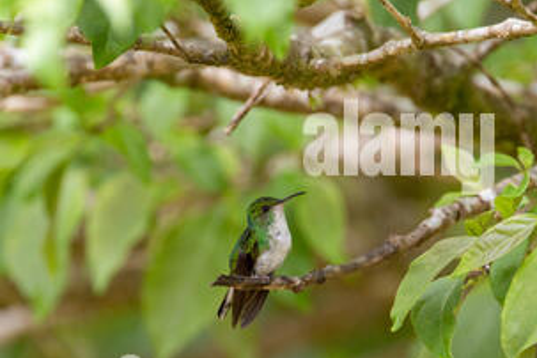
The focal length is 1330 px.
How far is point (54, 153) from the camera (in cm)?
106.8
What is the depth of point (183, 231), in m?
1.123
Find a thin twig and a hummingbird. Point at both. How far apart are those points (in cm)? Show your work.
Thin twig: pixel (394, 241), depth ≈ 76.1 cm
Hummingbird: pixel (257, 256), depth ≈ 76.5 cm
Difference in the image plane ≈ 7.9 cm
Depth difference = 76.5 - 76.1 = 0.4 cm
Total distance = sqrt(difference in the image plane^2 + depth difference^2) = sqrt(7.9^2 + 0.4^2) = 7.9 cm
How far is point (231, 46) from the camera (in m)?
0.713
